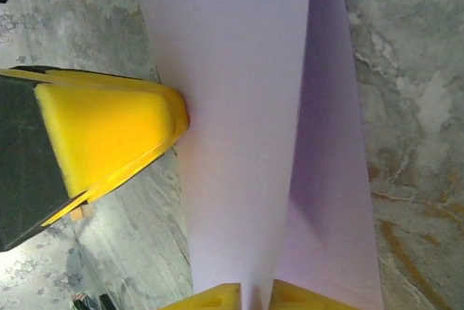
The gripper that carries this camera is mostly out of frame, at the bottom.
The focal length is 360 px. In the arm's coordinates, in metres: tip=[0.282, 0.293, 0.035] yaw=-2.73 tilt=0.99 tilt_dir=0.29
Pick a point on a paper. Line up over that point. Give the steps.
Paper: pixel (224, 1)
Going straight down, the gripper lands at: (303, 273)
Gap right in the image ~ -0.033 m
Gap up in the image ~ 0.073 m
Image right, in the arm's axes = (cos(yaw), sin(yaw)) = (cos(-2.73), sin(-2.73)) = (-0.916, -0.400)
Image up, in the arm's axes = (-sin(yaw), cos(yaw)) = (0.400, -0.916)
Move = gap right * image right + gap up * image up = -0.033 * (-0.916, -0.400) + 0.073 * (0.400, -0.916) = (0.059, -0.054) m
Goal = tip + move = (0.282, 0.293) + (0.059, -0.054) = (0.341, 0.239) m
Length of the move = sqrt(0.059**2 + (-0.054)**2) = 0.080 m
Lined up already (within 0.02 m)? 0.080 >= 0.02, so no
